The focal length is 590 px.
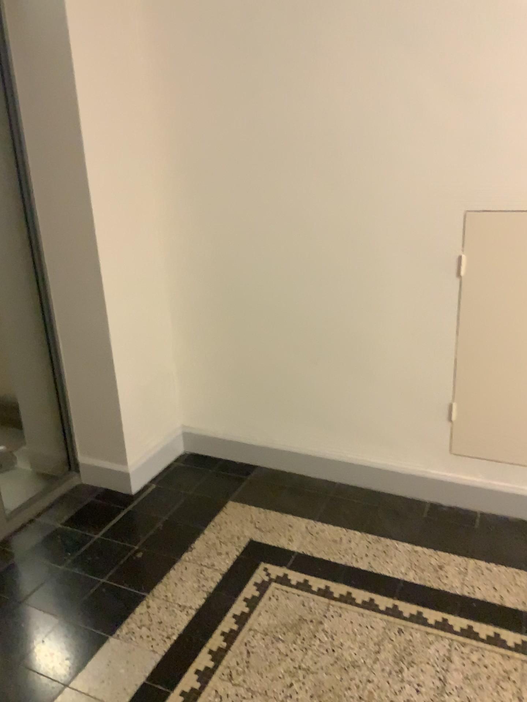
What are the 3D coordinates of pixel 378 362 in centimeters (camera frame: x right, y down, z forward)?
(49, 8, 246)

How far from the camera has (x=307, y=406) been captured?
106 inches

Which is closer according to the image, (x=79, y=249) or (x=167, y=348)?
(x=79, y=249)

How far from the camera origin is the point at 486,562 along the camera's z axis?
216 cm

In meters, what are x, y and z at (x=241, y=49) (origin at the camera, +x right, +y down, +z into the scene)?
(-0.08, -1.17, 2.34)

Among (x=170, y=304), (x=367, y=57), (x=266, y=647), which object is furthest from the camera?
(x=170, y=304)

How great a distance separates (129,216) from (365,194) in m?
0.98

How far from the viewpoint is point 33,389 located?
2.85m

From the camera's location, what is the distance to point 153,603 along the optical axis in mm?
2047

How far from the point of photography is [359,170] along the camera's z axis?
2268 millimetres

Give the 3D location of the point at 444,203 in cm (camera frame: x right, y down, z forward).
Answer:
(67, -52, 216)

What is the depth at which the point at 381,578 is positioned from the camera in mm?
2117

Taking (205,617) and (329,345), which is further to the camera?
(329,345)

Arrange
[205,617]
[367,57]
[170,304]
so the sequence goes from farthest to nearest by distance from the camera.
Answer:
1. [170,304]
2. [367,57]
3. [205,617]

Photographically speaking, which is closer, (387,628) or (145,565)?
(387,628)

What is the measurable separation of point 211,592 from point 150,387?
100 cm

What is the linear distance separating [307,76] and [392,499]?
1777mm

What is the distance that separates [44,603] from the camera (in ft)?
6.78

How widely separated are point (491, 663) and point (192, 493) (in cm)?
141

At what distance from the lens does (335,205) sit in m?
2.36

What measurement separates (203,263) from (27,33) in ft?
3.71

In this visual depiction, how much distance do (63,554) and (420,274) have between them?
179 cm

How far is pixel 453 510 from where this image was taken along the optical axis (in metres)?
2.46
